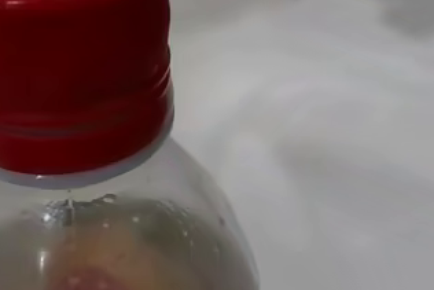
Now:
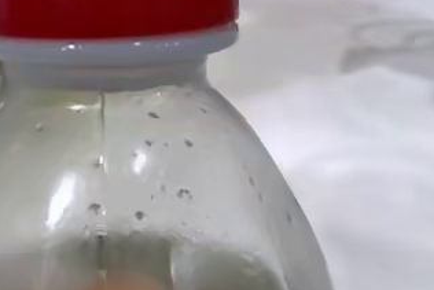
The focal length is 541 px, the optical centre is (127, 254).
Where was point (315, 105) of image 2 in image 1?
[268, 31]
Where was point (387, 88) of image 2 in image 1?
[338, 9]
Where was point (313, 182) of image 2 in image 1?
[265, 106]
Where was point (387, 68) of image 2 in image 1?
out of view
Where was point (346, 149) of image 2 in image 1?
[296, 72]
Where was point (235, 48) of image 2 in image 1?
out of view
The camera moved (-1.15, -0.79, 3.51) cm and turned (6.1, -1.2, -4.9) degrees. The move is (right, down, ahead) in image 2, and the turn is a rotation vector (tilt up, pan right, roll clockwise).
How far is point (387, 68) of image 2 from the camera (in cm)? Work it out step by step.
Same point in image 1: out of view, so can't triangulate
Depth: about 53.9 cm
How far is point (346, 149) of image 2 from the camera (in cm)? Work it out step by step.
Same point in image 1: (296, 72)
Lens distortion: small
Corrected for the turn = (296, 72) rotated by (-6.1, 1.2, 4.9) degrees = (316, 148)
Disparity in x = 316 - 346 = -30 px
Pixels from centre = 316 - 127 = 189 px
Depth = (focal length * move right - pixels from centre * move ahead) / disparity = (541 * (-1.15) - 189 * 3.51) / (-30) = (-622.15 - 663.39) / (-30) = -1285.54 / (-30) = 42.9 cm
